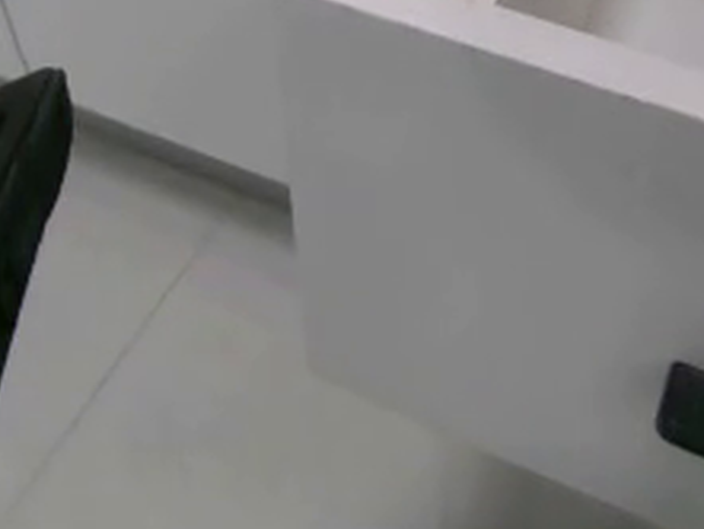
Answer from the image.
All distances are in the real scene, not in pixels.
1. Straight-line distance, the spot at pixel (109, 144) to the spot at pixel (632, 243)?
65.7 cm.
2. How far away does the spot at pixel (109, 144) sit from the point where this was shot?
87.8 cm.
3. Does the camera see the spot at pixel (613, 52) at a greater distance than the spot at pixel (202, 253)?
No.
4. Give me the range from the camera to the spot at pixel (358, 71).
28.6 cm.
5. Which one is farther, camera-wise: the spot at pixel (632, 243) or the spot at pixel (151, 144)?
The spot at pixel (151, 144).
6. What depth would a depth sensor at the camera report for the spot at pixel (135, 148)?
87.4 cm.
